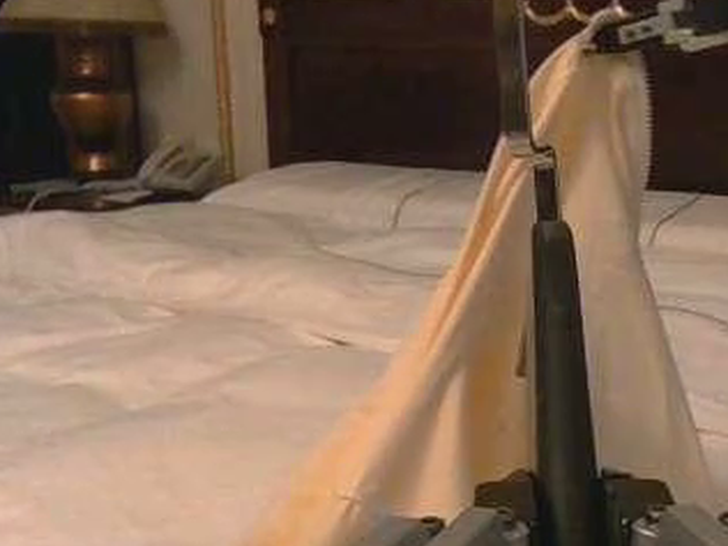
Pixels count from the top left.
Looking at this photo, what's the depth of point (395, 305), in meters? ~1.18 m
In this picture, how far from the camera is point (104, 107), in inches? ~107 in
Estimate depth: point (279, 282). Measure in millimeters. ~1292 mm
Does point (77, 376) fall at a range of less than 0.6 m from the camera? no
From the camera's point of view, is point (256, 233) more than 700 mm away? yes
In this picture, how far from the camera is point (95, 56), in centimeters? ~273 cm
